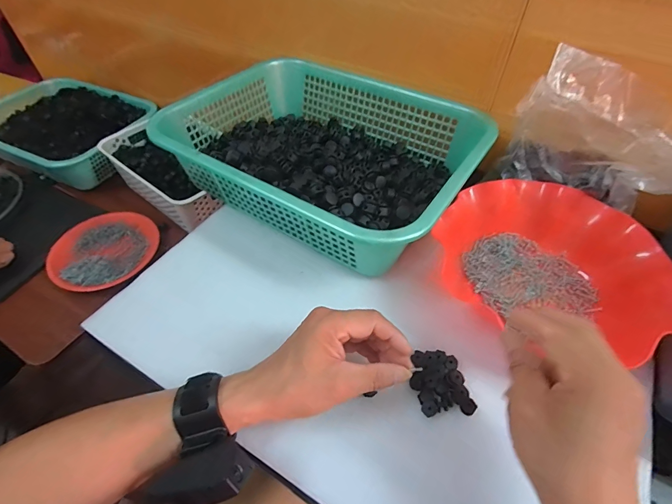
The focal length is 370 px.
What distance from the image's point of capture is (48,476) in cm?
25.9

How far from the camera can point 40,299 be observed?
669 mm

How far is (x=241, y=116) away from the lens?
23.02 inches

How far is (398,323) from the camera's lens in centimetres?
39.5

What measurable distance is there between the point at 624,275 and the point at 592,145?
0.578ft

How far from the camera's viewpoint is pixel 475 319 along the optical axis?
372 mm

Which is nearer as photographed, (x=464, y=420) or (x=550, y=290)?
(x=464, y=420)

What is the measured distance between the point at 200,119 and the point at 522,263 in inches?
18.64

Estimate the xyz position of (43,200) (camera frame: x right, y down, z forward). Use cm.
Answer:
(-61.0, -10.7, 76.3)

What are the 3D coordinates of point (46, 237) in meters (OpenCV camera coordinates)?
(-0.561, -0.028, 0.709)

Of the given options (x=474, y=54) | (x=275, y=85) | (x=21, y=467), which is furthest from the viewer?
(x=275, y=85)

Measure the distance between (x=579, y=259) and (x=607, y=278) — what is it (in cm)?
3.4

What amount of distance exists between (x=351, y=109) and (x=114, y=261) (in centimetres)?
52.6

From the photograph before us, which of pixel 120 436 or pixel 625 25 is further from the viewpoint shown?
pixel 625 25

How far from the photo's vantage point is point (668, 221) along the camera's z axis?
45.0 centimetres

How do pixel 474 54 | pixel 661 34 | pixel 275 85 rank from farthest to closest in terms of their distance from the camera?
pixel 275 85, pixel 474 54, pixel 661 34

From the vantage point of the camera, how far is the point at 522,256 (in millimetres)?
436

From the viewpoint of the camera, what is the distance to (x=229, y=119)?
568 millimetres

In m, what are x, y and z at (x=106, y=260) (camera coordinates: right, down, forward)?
(-0.438, 0.016, 0.701)

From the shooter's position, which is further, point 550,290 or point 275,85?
point 275,85

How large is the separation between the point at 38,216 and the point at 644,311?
994 millimetres

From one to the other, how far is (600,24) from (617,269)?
0.875ft

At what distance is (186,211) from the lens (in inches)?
27.63
